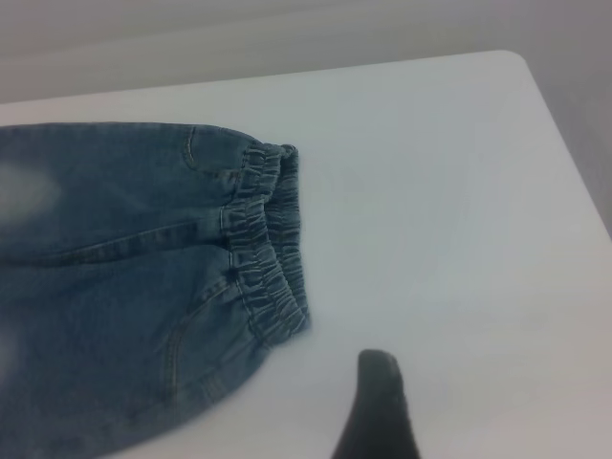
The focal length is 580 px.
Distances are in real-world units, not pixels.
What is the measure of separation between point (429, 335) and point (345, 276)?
0.304ft

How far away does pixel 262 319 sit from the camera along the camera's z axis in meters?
0.492

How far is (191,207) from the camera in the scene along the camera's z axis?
585mm

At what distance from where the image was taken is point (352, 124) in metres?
0.666

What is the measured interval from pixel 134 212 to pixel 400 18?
1.388 feet

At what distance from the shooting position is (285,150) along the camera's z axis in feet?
2.070

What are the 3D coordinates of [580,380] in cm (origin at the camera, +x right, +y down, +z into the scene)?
(21.1, 11.0, 44.4)

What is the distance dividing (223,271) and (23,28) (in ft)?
1.647

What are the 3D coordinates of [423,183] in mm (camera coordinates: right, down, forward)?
(124, -53, 596)

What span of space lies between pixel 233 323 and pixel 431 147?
29.2 cm

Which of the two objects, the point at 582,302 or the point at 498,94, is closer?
the point at 582,302

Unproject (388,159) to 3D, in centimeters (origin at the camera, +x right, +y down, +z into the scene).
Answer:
(9.3, -8.1, 62.4)

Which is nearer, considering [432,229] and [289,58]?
[432,229]

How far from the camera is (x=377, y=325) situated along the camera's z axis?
495 mm

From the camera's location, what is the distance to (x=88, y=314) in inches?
19.83

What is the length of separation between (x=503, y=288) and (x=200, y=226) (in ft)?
0.923

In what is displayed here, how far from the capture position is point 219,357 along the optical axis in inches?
18.82

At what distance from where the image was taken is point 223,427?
45.6 centimetres

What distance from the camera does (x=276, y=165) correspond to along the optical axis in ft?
2.019

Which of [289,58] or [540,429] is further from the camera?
[289,58]

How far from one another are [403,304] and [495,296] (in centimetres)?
7.8
